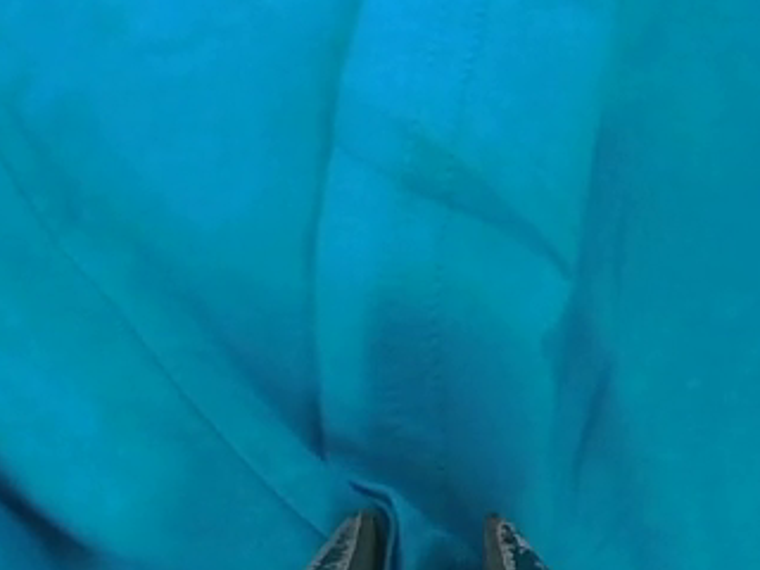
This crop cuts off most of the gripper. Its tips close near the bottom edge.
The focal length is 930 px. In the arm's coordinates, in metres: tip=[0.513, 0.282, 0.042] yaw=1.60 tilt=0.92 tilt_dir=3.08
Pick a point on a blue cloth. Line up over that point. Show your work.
Blue cloth: pixel (210, 200)
Spot straight below the gripper: (422, 540)
Error right in the picture ~ -0.035 m
Error up in the picture ~ 0.058 m
Picture right, in the arm's axes = (cos(yaw), sin(yaw)) = (cos(1.60), sin(1.60)) = (-0.029, 1.000)
Picture up, in the arm's axes = (-sin(yaw), cos(yaw)) = (-1.000, -0.029)
Move = error right * picture right + error up * picture up = -0.035 * (-0.029, 1.000) + 0.058 * (-1.000, -0.029) = (-0.057, -0.037) m
Goal = tip + move = (0.513, 0.282) + (-0.057, -0.037) = (0.456, 0.245) m
Distance to move = sqrt((-0.057)**2 + (-0.037)**2) = 0.068 m
Lined up before the move (within 0.02 m)? 0.068 >= 0.02, so no
